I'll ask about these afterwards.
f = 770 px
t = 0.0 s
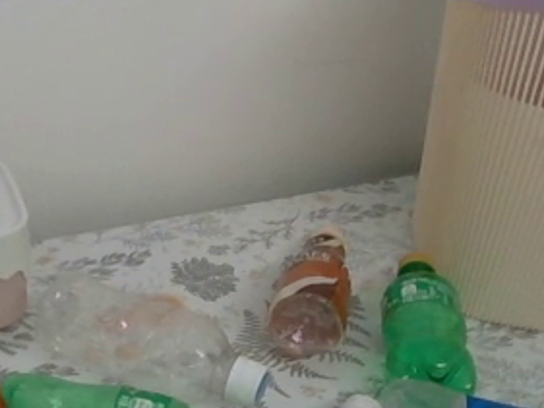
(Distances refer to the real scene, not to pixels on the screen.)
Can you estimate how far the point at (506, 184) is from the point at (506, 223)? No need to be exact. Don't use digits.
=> three centimetres
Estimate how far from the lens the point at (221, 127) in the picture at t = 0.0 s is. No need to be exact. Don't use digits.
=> seventy-eight centimetres
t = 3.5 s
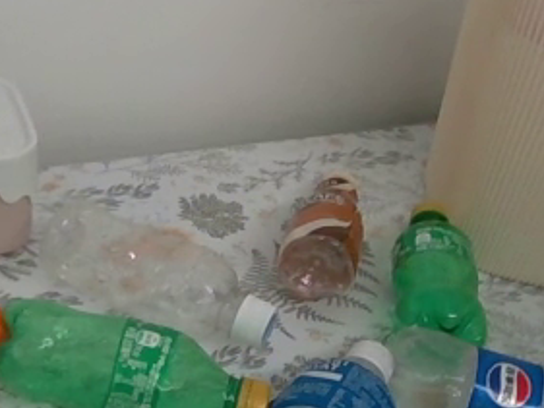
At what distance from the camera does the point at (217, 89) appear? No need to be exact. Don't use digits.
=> seventy-six centimetres
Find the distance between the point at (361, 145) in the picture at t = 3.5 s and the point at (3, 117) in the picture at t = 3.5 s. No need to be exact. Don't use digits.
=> thirty-eight centimetres
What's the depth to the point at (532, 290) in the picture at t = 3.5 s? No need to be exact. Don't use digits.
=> sixty-four centimetres
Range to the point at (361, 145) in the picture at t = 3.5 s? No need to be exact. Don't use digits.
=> eighty centimetres
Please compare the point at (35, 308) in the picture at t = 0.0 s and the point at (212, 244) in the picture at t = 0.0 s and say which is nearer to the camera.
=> the point at (35, 308) in the picture at t = 0.0 s
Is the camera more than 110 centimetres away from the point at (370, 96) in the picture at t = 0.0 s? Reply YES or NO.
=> NO
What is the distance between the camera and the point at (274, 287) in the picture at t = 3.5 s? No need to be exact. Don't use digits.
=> fifty-eight centimetres
